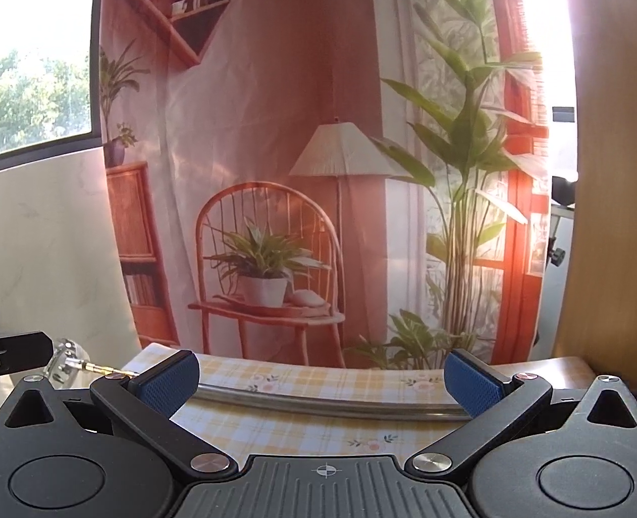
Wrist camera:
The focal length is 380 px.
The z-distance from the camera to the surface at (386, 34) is 72 cm.
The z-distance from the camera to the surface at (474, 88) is 71 cm.
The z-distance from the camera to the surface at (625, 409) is 6 cm.
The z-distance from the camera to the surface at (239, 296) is 104 cm.
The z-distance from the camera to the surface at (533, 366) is 61 cm.
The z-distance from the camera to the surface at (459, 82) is 72 cm.
